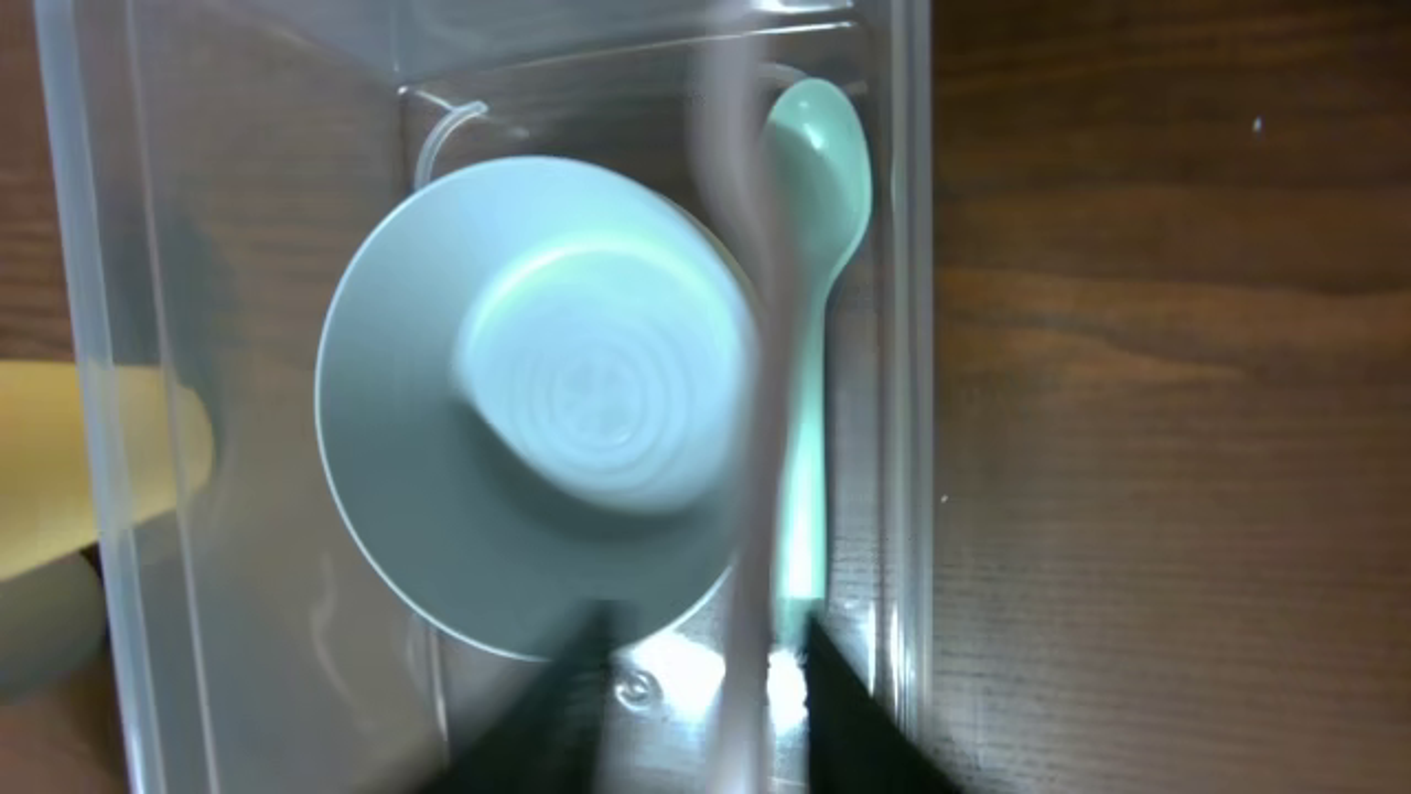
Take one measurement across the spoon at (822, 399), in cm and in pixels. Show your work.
True size ~ 14.5 cm
Edge pixels: (817, 80), (826, 583)
Size in the image = sqrt((826 - 817)**2 + (583 - 80)**2) = 503 px
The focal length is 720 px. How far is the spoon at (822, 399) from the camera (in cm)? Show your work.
Depth = focal length * true size / size in the image = 720 * 14.5 / 503 = 20.8 cm
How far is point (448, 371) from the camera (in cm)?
21.0
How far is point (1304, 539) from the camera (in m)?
0.182
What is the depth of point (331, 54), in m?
0.246
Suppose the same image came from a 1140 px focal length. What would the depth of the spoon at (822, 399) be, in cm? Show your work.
Depth = focal length * true size / size in the image = 1140 * 14.5 / 503 = 32.9 cm
